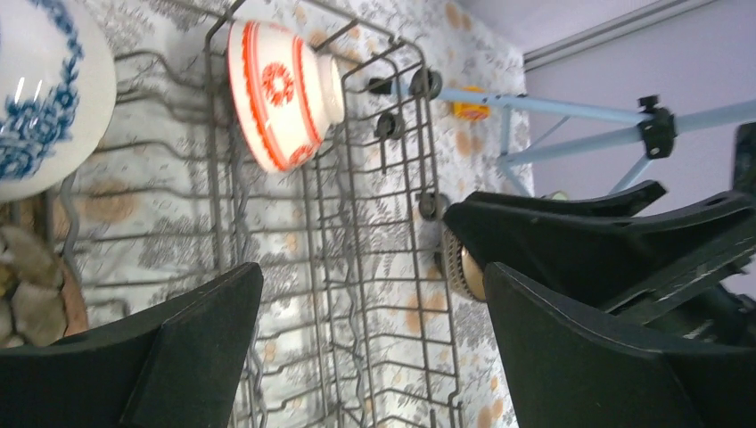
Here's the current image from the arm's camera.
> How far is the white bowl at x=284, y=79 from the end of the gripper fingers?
6.2 in
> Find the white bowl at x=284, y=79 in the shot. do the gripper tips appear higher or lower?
lower
